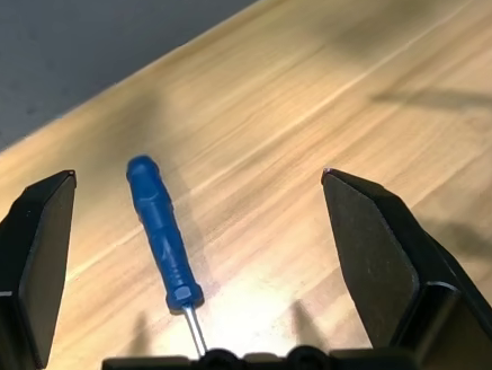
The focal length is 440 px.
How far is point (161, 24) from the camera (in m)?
0.280
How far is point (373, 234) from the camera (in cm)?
10.0
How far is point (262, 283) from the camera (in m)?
0.230
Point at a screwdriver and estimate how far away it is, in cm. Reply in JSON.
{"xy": [162, 248], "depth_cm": 22.9}
